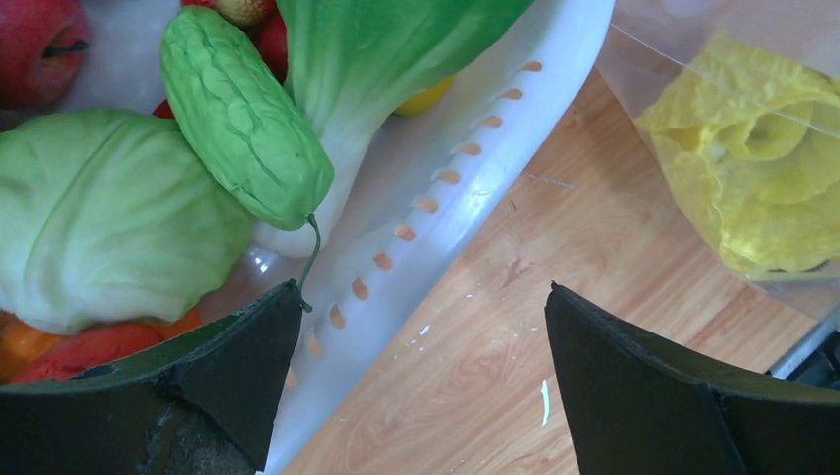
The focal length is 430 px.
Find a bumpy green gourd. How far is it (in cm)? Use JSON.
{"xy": [243, 114], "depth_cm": 14.3}
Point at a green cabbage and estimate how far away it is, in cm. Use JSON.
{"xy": [99, 228], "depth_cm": 14.5}
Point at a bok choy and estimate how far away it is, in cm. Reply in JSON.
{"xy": [376, 59], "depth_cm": 16.2}
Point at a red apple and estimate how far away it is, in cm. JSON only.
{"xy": [35, 49], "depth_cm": 19.5}
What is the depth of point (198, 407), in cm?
8.0
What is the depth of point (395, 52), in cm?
16.0
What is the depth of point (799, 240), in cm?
19.4
